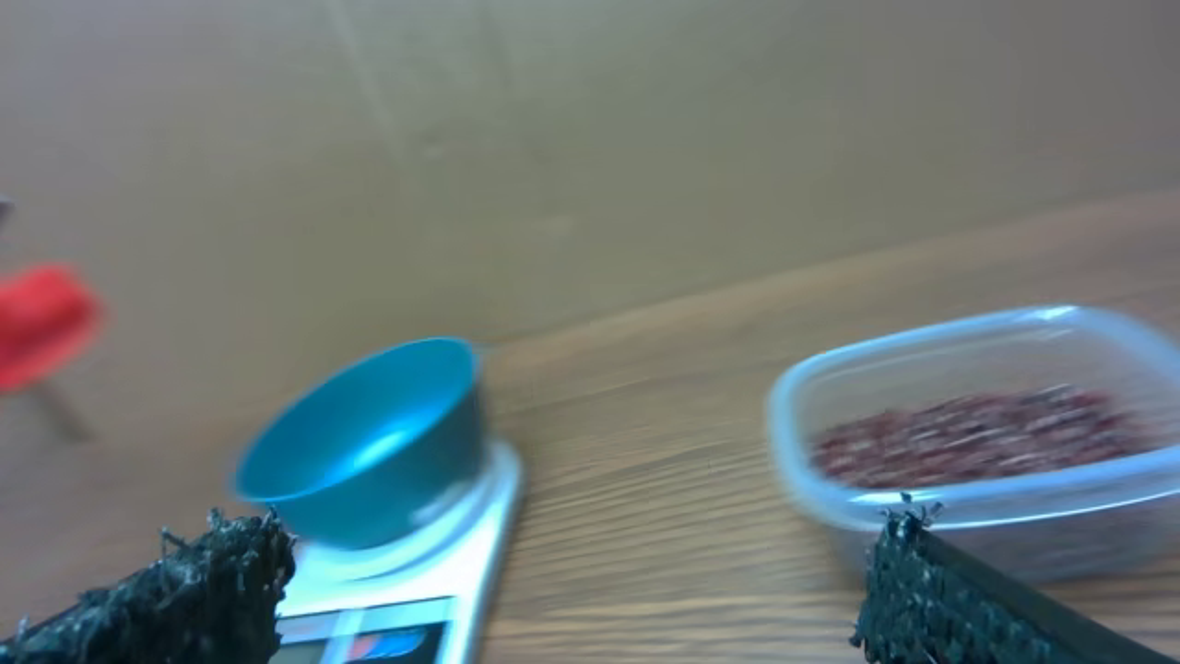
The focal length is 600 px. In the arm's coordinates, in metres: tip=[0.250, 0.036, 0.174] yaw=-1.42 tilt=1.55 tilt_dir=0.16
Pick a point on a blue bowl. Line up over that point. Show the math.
Blue bowl: at (345, 445)
Spot straight below the gripper: below the picture
Error right in the picture ≈ -0.239 m
Error up in the picture ≈ 0.295 m
Picture right, in the arm's axes = (cos(yaw), sin(yaw)) = (cos(-1.42), sin(-1.42)) = (0.150, -0.989)
Picture up, in the arm's axes = (-sin(yaw), cos(yaw)) = (0.989, 0.150)
Move = error right · picture right + error up · picture up = -0.239 · (0.150, -0.989) + 0.295 · (0.989, 0.150) = (0.256, 0.281) m
New position = tip + move = (0.250, 0.036) + (0.256, 0.281) = (0.506, 0.317) m
Distance to move = √(0.256² + 0.281²) = 0.380 m
Lined up before the move (within 0.02 m)? 0.380 ≥ 0.02, so no
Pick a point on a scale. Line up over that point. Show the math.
Scale: at (388, 602)
Spot straight below the gripper: below the picture
Error right in the picture ≈ -0.179 m
Error up in the picture ≈ 0.168 m
Picture right, in the arm's axes = (cos(yaw), sin(yaw)) = (cos(-1.42), sin(-1.42)) = (0.150, -0.989)
Picture up, in the arm's axes = (-sin(yaw), cos(yaw)) = (0.989, 0.150)
Move = error right · picture right + error up · picture up = -0.179 · (0.150, -0.989) + 0.168 · (0.989, 0.150) = (0.139, 0.202) m
New position = tip + move = (0.250, 0.036) + (0.139, 0.202) = (0.389, 0.238) m
Distance to move = √(0.139² + 0.202²) = 0.245 m
Lined up before the move (within 0.02 m)? 0.245 ≥ 0.02, so no
